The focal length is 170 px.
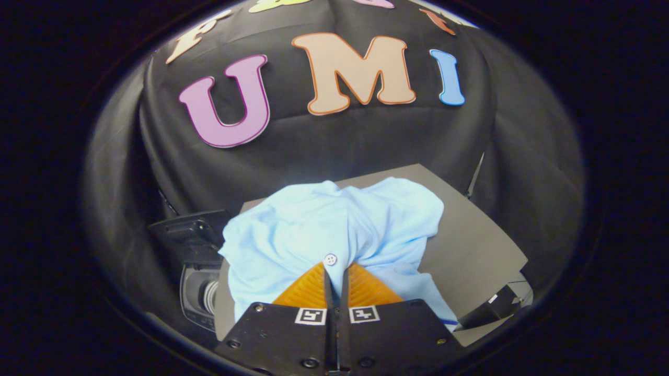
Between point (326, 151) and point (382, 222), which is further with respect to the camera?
point (326, 151)

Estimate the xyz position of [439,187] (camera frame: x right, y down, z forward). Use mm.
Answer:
(175, -14, 262)

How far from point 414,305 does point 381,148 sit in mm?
500

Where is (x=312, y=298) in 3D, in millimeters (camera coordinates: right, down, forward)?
(-16, 69, 82)

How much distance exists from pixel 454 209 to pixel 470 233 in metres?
0.055

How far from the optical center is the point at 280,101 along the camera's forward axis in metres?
0.351

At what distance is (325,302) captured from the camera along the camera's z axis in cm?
7.8

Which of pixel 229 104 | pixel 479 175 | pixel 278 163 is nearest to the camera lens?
pixel 229 104

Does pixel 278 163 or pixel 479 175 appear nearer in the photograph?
pixel 278 163

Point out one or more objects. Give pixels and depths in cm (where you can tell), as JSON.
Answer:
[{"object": "black cloth wall", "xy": [313, 140], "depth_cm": 44.4}, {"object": "small dark box", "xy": [494, 306]}, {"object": "light blue button-up cotton shirt", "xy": [334, 230]}, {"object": "flat grey tabletop", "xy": [470, 240], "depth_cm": 16.3}, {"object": "round glassy port", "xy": [200, 295]}, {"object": "small white button", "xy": [330, 258], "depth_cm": 12.9}]

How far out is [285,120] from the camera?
38.9 cm

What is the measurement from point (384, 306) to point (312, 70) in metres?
0.490

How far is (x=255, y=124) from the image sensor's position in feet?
1.231

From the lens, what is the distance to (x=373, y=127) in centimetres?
45.0

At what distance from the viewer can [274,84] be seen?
1.035 ft

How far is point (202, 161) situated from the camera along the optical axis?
39.4 cm

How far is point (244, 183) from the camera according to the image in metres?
0.478

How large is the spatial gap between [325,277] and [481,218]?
0.769 ft
